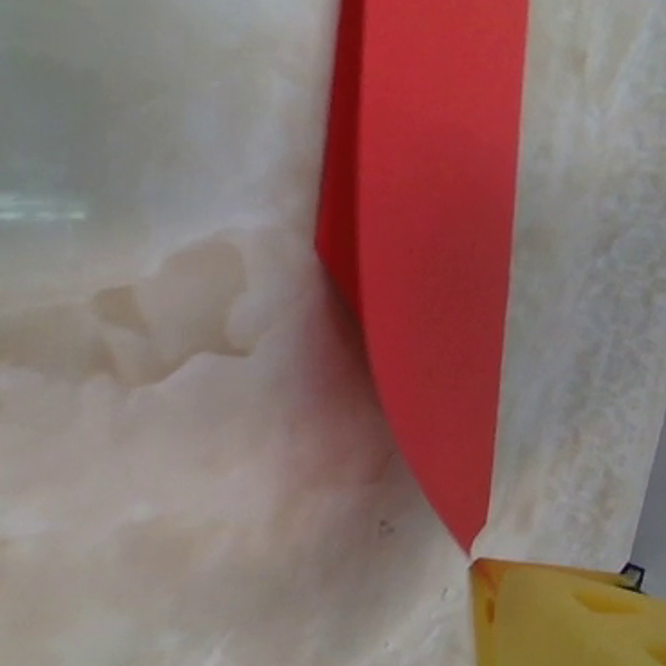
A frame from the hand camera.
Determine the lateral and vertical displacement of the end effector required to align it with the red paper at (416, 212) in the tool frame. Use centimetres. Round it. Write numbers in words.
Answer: Right five centimetres, up two centimetres
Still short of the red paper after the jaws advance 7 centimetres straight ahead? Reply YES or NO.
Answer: YES
